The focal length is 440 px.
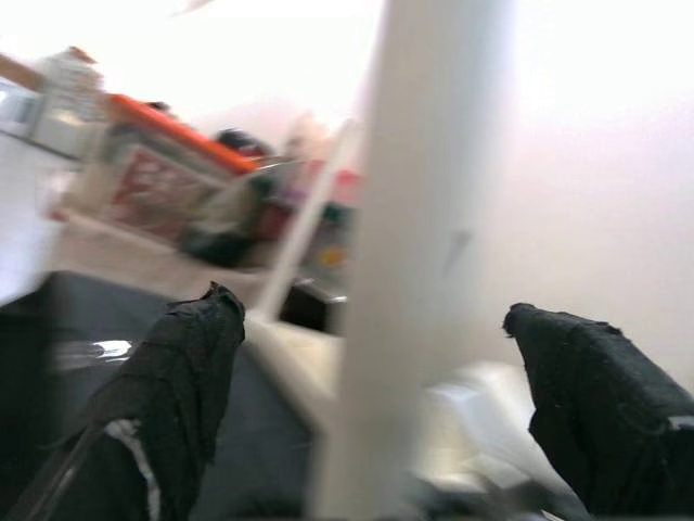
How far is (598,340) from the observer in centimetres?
7.7

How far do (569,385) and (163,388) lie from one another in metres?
0.070

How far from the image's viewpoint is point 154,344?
74 millimetres

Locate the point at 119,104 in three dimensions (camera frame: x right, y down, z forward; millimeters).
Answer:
(-506, -340, 963)

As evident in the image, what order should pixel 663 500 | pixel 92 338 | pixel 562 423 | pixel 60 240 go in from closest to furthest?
pixel 663 500 → pixel 562 423 → pixel 92 338 → pixel 60 240

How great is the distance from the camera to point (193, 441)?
0.233 ft

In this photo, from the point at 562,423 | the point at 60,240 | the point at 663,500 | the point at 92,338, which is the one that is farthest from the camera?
the point at 60,240

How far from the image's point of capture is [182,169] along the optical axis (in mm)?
1042

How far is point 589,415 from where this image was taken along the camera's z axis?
74 mm

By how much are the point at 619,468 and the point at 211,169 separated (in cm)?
111.8

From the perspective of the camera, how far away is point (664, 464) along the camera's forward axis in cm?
5.9

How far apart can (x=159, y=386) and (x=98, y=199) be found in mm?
1084

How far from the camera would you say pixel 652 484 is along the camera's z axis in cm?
6.1

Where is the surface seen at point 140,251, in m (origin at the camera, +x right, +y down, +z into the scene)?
(-0.482, -0.018, 1.012)

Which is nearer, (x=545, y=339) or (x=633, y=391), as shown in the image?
(x=633, y=391)

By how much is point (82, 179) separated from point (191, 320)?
110.9 cm

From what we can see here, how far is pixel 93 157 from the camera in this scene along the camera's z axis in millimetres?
994

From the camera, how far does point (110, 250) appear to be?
0.979 meters

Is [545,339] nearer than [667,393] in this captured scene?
No

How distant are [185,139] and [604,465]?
1097 mm

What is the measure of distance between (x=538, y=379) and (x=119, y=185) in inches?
42.31

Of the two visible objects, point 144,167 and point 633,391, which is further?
point 144,167

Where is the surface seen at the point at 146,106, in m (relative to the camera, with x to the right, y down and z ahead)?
(-0.456, -0.343, 0.987)
